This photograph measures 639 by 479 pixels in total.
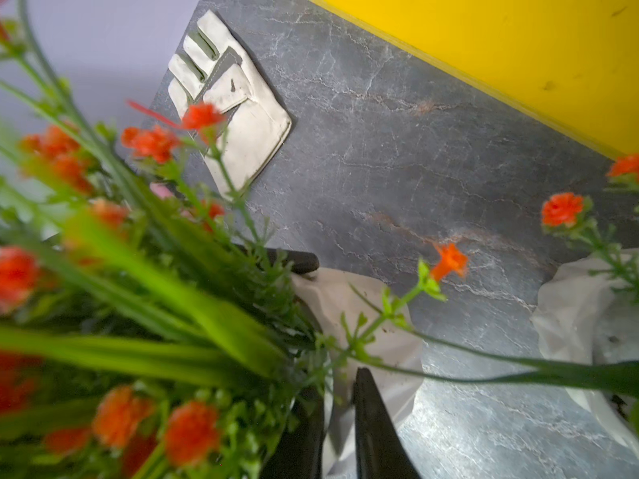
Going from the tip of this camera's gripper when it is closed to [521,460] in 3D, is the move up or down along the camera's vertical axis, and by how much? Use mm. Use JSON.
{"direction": "down", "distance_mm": 93}

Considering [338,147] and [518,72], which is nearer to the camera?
[518,72]

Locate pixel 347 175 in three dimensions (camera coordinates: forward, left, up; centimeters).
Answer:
(25.9, -2.8, 5.9)

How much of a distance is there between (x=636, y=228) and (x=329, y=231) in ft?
0.712

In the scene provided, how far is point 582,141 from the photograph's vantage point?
6.69 inches

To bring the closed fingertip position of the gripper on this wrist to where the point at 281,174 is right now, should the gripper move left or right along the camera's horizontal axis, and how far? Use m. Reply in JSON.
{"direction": "left", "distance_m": 0.047}

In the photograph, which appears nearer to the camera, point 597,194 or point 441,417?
point 597,194

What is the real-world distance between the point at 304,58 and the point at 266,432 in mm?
325

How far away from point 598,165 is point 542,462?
0.617 ft

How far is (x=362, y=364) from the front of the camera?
108mm

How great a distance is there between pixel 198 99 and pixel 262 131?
0.433 ft

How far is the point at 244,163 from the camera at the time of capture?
323 millimetres

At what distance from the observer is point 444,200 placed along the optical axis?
213 millimetres

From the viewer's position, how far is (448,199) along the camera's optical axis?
0.212m

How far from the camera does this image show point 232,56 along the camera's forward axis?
0.344 meters

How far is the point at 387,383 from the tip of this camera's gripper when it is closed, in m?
0.033

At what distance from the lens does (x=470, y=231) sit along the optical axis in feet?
0.663

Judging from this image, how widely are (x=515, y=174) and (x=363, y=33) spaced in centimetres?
19.1

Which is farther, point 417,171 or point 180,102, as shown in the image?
point 180,102

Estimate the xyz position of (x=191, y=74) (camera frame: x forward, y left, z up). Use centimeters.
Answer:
(38.0, 17.7, 21.4)

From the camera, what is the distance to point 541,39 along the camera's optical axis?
0.178 meters

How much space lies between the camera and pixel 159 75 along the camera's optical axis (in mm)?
448

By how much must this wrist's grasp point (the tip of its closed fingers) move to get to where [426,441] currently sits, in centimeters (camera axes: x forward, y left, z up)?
(11.3, -7.8, -9.9)

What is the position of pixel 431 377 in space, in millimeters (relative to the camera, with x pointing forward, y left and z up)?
(203, -87, -98)

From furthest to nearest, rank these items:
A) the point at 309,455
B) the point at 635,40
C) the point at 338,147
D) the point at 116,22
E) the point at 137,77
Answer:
the point at 137,77, the point at 116,22, the point at 338,147, the point at 635,40, the point at 309,455

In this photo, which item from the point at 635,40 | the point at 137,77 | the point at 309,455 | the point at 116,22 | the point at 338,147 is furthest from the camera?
the point at 137,77

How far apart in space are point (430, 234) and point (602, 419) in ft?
0.444
